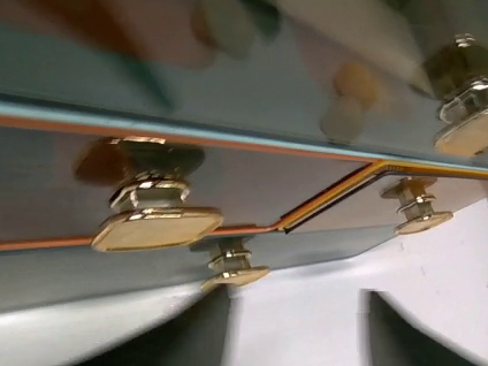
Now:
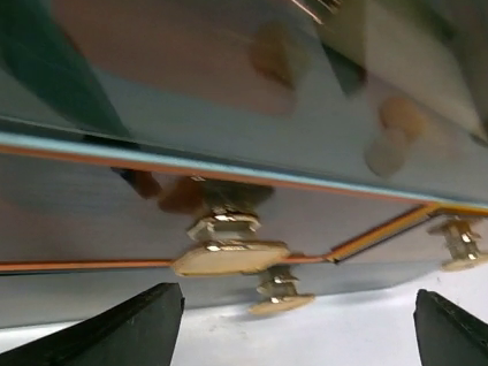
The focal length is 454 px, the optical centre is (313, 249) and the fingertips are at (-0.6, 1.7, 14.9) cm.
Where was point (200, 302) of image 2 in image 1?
[150, 282]
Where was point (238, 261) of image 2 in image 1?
[170, 233]
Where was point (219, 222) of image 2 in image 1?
[142, 190]
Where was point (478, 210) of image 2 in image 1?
[425, 166]
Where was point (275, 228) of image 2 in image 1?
[211, 195]
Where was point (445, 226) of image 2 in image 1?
[399, 188]
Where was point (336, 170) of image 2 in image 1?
[275, 128]
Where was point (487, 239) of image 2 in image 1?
[442, 200]
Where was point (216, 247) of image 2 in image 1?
[139, 217]
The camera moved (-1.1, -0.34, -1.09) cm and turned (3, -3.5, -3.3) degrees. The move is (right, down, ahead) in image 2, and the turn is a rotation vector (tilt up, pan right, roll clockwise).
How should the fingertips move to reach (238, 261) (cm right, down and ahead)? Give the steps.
Same point in image 1: (170, 233)
Lens distortion: small
With the camera's turn undone = (170, 233) rotated by (-3, 3.5, 3.3) degrees = (201, 250)
Disparity in x = 201 - 238 = -37 px
Pixels from centre = 201 - 313 = -112 px
Depth = (focal length · move right - pixels from centre · move ahead) / disparity = (454 · (-1.1) - (-112) · (-1.09)) / (-37) = (-499.4 - 122.08) / (-37) = -621.48 / (-37) = 16.8 cm
Right of the camera = (x - centre x) · depth / focal length = (238 - 313) · 16.8 / 454 = -2.8 cm
Down from the camera = (y - centre y) · depth / focal length = (261 - 249) · 16.8 / 454 = 0.4 cm
From the fingertips = (right, down, depth) - fingertips = (-2.8, 0.4, 16.8) - (-0.6, 1.7, 14.9) = (-2.2, -1.3, 1.9) cm
If I closed now, would that point be between the fingertips? no
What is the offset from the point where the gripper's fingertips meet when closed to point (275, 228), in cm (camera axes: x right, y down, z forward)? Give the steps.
Same point in image 1: (211, 195)
Lens distortion: small
With the camera's turn undone = (211, 195) rotated by (-3, 3.5, 3.3) degrees = (243, 215)
Disparity in x = 243 - 275 = -32 px
Pixels from centre = 243 - 313 = -70 px
Depth = (focal length · move right - pixels from centre · move ahead) / disparity = (454 · (-1.1) - (-70) · (-1.09)) / (-32) = (-499.4 - 76.3) / (-32) = -575.7 / (-32) = 18.0 cm
Right of the camera = (x - centre x) · depth / focal length = (275 - 313) · 18.0 / 454 = -1.5 cm
Down from the camera = (y - centre y) · depth / focal length = (228 - 249) · 18.0 / 454 = -0.8 cm
From the fingertips = (right, down, depth) - fingertips = (-1.5, -0.8, 18.0) - (-0.6, 1.7, 14.9) = (-0.9, -2.5, 3.1) cm
If I closed now, would that point be between the fingertips? no
